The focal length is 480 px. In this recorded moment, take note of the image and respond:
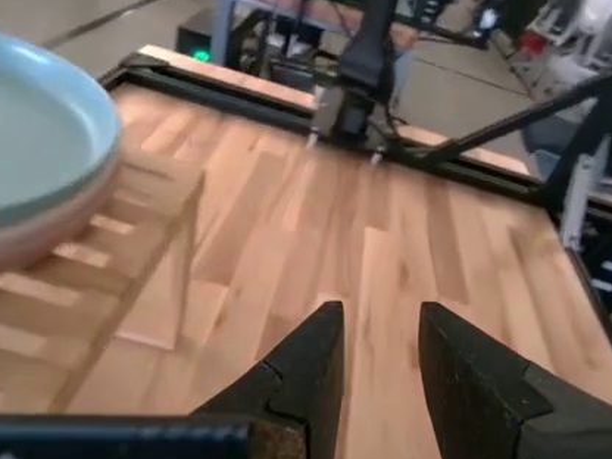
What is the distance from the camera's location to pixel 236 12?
1994mm

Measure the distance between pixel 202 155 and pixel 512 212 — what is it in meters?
0.49

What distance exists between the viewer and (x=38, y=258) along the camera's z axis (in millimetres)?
227

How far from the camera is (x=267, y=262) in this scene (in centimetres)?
52.1

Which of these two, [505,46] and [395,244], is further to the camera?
[505,46]

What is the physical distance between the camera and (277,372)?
0.230 feet

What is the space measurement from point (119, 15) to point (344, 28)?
101.95 inches

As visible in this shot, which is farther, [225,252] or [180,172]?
[225,252]

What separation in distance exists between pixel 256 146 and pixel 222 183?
0.12m

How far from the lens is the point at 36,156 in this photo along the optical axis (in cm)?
26.2

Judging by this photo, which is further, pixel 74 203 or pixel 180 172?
pixel 180 172

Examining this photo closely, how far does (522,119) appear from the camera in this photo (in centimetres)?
72.2

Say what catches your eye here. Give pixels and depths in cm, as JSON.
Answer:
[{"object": "table", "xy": [377, 362], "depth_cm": 44.5}]

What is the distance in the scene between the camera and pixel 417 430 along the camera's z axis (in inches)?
15.54

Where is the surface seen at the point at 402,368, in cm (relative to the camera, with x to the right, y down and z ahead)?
(9.2, 13.2, 44.4)

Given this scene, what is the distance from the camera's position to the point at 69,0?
3.59 m

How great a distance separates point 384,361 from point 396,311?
2.94 inches

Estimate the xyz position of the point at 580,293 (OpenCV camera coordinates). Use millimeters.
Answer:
(374, 87, 616)
